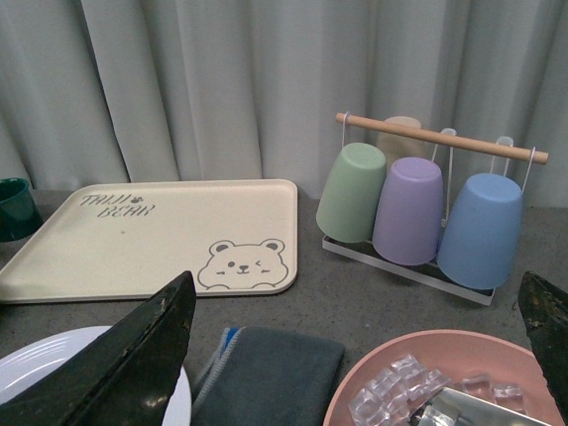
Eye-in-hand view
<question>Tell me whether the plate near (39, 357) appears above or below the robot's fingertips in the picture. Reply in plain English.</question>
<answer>The plate near (39, 357) appears below the robot's fingertips in the picture.</answer>
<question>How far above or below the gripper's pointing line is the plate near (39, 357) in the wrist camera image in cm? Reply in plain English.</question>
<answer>For the arm to point straight at the plate near (39, 357), its up/down shift in the gripper's own frame is 26 cm down.</answer>
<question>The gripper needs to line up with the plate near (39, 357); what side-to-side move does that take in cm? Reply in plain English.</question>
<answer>With respect to the gripper tips, the lateral displacement of the plate near (39, 357) is 28 cm left.</answer>
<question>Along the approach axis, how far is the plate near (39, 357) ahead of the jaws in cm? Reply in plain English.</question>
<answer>Measured along the approach axis, the fingertips are short of the plate near (39, 357) by 17 cm.</answer>
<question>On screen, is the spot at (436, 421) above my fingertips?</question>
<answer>No.</answer>
